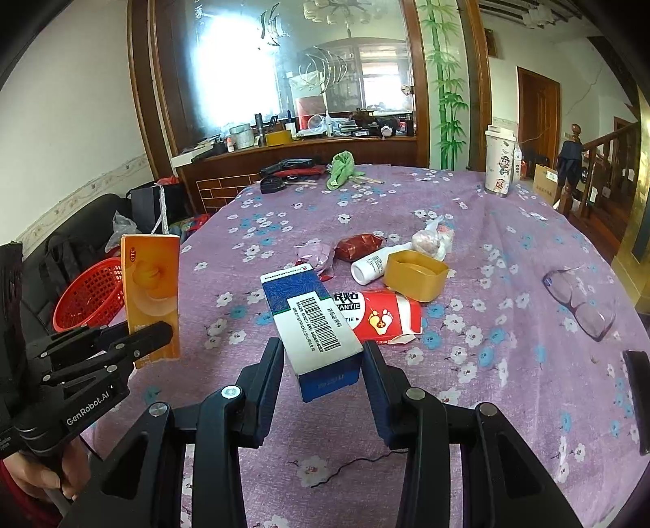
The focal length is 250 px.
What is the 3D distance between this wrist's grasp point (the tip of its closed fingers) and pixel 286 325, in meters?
0.023

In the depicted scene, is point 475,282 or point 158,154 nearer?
point 475,282

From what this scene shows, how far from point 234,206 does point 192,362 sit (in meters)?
0.437

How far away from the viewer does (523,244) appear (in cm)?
32.2

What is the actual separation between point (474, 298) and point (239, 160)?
105.6cm

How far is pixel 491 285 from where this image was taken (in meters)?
0.267

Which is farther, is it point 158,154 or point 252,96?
point 158,154

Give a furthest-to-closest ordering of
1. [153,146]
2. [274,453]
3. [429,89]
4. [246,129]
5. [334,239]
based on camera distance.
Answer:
[153,146]
[246,129]
[429,89]
[334,239]
[274,453]

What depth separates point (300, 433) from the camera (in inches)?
6.77

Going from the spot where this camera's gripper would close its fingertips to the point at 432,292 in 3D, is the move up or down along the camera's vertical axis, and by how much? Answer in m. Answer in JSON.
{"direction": "up", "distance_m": 0.024}

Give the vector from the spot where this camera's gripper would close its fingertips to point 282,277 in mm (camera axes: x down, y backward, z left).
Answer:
(-38, -26, 25)

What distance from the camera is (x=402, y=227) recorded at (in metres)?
0.406

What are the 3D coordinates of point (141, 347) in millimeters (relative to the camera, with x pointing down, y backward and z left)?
(46, -133, 123)

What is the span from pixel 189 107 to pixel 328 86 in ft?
2.744

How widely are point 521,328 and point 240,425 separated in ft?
0.936

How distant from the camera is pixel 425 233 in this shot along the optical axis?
283 millimetres

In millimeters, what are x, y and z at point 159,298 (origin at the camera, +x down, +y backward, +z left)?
(14, -159, 121)

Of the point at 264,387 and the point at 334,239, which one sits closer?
the point at 264,387

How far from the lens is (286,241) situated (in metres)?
0.408

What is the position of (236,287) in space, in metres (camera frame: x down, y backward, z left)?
(0.010, -0.329, 0.116)

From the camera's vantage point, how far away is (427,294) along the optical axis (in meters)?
0.245

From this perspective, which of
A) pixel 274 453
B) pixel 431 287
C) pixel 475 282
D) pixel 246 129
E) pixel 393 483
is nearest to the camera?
pixel 393 483

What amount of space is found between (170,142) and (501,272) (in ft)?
4.984

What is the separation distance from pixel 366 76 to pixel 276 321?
1.106 m

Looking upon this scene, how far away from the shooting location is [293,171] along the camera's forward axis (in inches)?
25.89

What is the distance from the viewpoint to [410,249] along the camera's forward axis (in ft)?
1.064

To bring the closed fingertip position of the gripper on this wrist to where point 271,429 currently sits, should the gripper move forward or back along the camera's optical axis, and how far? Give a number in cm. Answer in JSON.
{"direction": "forward", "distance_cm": 4.7}
